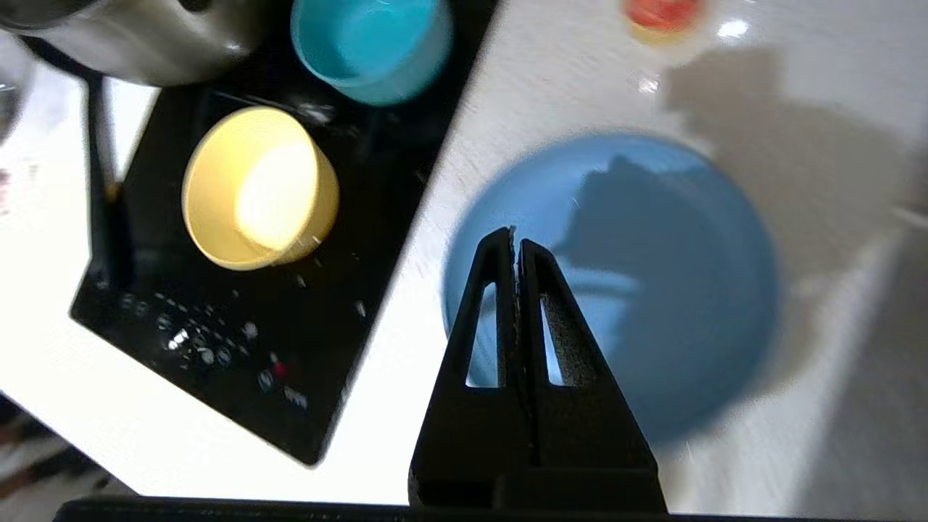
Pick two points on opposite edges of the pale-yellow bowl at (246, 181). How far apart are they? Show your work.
Actual size ≈ 12.1 cm
Edges: (208, 131), (303, 256)
Size in pixels = √((303 − 208)² + (256 − 131)²) = 157 px
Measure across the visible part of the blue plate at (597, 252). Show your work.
Actual size ≈ 19.4 cm
Edges: (487, 187), (767, 353)
Size in pixels = √((767 − 487)² + (353 − 187)²) = 326 px
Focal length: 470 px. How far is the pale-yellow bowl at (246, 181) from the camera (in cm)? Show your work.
Depth = focal length × actual size ÷ size in pixels = 470 × 12.1 ÷ 157 = 36.2 cm
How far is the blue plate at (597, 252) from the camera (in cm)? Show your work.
Depth = focal length × actual size ÷ size in pixels = 470 × 19.4 ÷ 326 = 28.0 cm
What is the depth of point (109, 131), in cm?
44.5
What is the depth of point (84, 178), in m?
0.45
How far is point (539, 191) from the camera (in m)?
0.32
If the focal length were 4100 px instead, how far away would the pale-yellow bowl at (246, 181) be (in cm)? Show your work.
Depth = focal length × actual size ÷ size in pixels = 4100 × 12.1 ÷ 157 = 316.0 cm
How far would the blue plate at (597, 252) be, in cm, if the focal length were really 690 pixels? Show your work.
Depth = focal length × actual size ÷ size in pixels = 690 × 19.4 ÷ 326 = 41.1 cm
